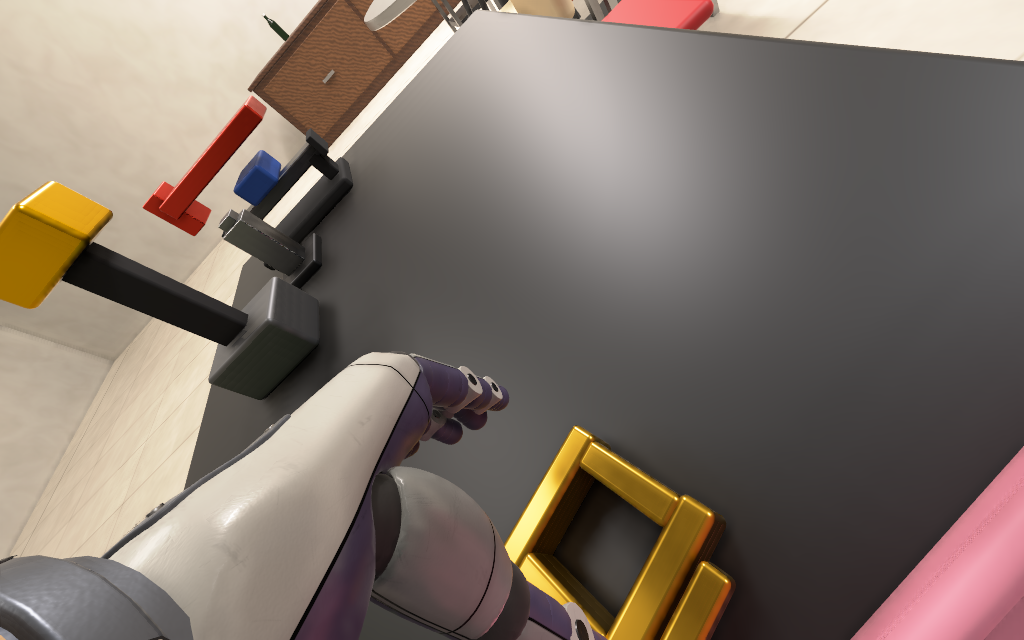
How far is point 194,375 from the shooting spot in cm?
349.3

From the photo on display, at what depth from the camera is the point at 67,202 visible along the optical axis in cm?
43.5

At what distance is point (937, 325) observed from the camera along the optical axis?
191 mm

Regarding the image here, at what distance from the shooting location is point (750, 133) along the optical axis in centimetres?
31.1

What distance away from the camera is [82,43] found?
4.476 metres

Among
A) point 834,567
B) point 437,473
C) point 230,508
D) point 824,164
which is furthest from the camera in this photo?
point 437,473

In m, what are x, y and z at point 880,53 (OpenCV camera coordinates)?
(0.257, -0.186, 0.278)

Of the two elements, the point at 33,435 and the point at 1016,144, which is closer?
the point at 1016,144

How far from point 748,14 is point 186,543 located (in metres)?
2.065

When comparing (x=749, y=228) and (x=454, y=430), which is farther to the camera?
(x=749, y=228)

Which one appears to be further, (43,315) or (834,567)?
(43,315)

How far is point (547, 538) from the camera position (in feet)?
0.766

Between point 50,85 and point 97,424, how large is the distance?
4017 millimetres

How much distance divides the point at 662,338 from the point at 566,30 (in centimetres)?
56.3

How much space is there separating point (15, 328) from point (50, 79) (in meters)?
3.770

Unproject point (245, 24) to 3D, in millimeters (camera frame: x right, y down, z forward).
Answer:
(-3246, -3599, 4855)

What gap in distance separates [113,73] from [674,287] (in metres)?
7.140

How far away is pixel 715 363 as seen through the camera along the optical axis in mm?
244

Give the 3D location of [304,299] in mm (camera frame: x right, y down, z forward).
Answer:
(-327, -32, 629)

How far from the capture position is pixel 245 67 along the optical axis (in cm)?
508.6

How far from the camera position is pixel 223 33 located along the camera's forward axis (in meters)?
4.832

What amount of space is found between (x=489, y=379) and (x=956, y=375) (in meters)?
0.214

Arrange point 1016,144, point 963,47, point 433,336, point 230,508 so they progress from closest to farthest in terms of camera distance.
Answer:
point 230,508 < point 1016,144 < point 433,336 < point 963,47
